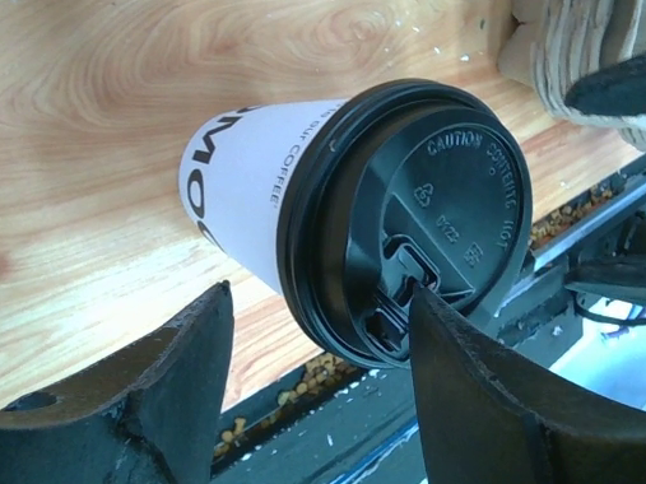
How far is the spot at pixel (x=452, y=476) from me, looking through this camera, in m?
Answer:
0.099 m or so.
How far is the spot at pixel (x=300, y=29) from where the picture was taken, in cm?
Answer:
I'd say 25.7 cm.
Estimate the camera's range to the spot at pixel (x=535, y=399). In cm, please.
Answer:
7.8 cm, roughly.
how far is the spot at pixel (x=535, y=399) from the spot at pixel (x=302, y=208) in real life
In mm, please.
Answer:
roughly 81 mm
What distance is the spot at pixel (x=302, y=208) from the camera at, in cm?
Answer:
Estimated at 14.3 cm.
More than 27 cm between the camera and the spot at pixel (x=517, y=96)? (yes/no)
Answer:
Yes.
